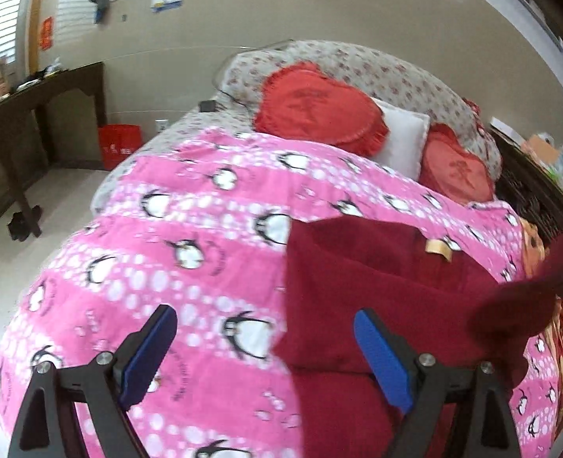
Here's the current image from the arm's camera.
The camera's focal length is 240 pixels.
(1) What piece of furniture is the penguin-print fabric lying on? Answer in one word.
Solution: Bed
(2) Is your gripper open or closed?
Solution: Your gripper is open, with its two blue-padded fingers apart.
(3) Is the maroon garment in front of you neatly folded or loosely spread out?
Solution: Loosely spread out
(4) When you look at this picture and think about how far things are from the camera, which would you say is nearer, the pink penguin-print blanket located at (x=157, y=268) or point (x=248, y=54)?
Solution: pink penguin-print blanket located at (x=157, y=268)
